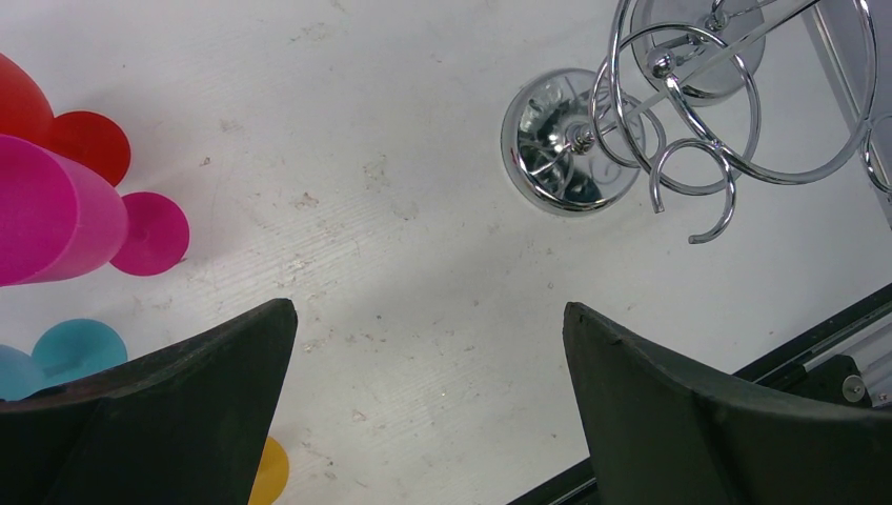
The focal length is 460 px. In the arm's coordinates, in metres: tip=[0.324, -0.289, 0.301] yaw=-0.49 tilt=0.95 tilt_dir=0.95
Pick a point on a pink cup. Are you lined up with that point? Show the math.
Pink cup: pixel (69, 228)
Going straight down, the gripper lands at: (386, 292)
Error right in the image ≈ -0.179 m
Error up in the image ≈ 0.036 m
Image right, in the arm's axes = (cos(yaw), sin(yaw)) = (cos(-0.49), sin(-0.49)) = (0.882, -0.471)
Image up, in the arm's axes = (-sin(yaw), cos(yaw)) = (0.471, 0.882)
Move = error right × image right + error up × image up = -0.179 × (0.882, -0.471) + 0.036 × (0.471, 0.882) = (-0.141, 0.116) m
Goal = tip + move = (0.324, -0.289) + (-0.141, 0.116) = (0.183, -0.173) m
Distance to move = √((-0.141)² + 0.116²) = 0.183 m
Lined up (within 0.02 m)? 0.183 ≥ 0.02, so no
